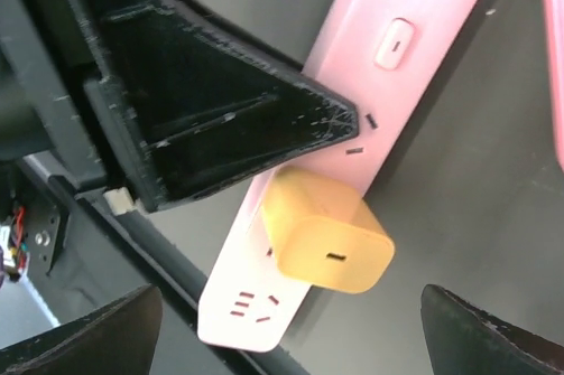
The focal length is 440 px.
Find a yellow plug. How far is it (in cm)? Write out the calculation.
Pixel: (330, 243)
Opposite edges: (262, 212), (393, 253)
Apparent span = sqrt((393 - 262)^2 + (253 - 212)^2) = 137 px
Actual span: about 5.3 cm
Depth = focal length * actual span / apparent span = 440 * 5.3 / 137 = 17.0 cm
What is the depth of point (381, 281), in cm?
21.2
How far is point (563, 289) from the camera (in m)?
0.166
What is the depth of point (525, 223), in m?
0.172
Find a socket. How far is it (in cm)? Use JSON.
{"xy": [397, 17], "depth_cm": 15.7}
